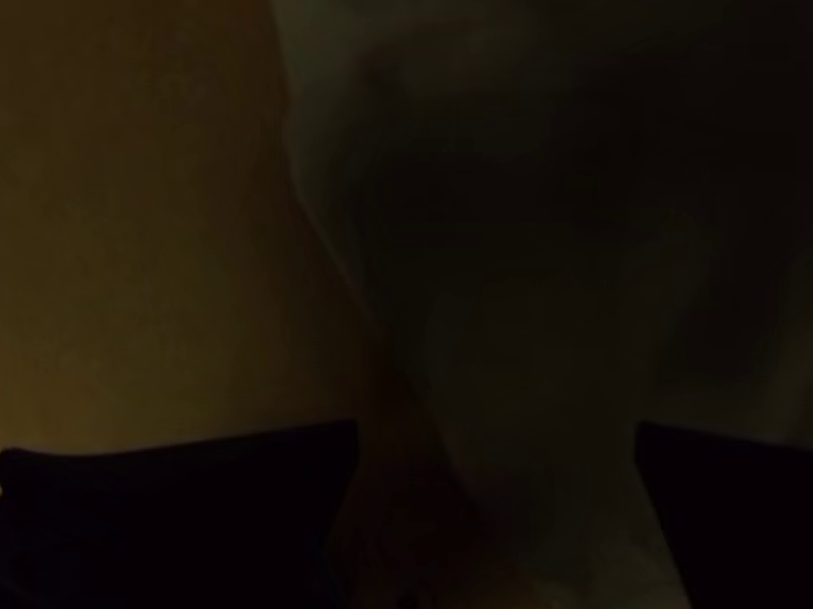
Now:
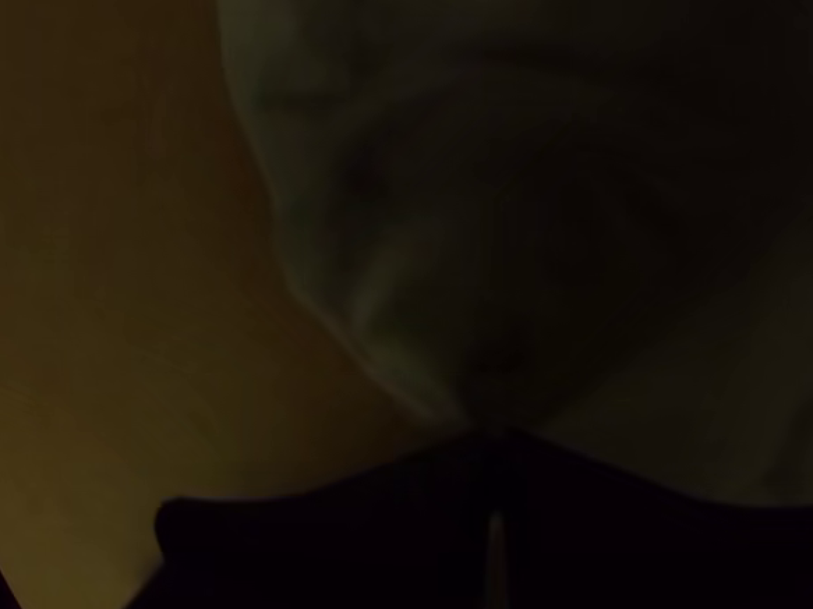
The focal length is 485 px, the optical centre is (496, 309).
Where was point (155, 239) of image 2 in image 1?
[171, 120]
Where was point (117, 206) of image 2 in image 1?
[136, 88]
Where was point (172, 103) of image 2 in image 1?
out of view
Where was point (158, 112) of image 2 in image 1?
out of view
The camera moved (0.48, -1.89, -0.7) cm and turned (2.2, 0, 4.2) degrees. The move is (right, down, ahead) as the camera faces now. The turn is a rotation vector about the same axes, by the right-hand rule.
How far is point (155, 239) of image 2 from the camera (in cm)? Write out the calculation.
Same point in image 1: (171, 120)
Lens distortion: too large to triangulate
Estimated depth ≈ 10.1 cm
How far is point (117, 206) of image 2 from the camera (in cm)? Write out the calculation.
Same point in image 1: (136, 88)
Lens distortion: too large to triangulate
Estimated depth ≈ 9.6 cm
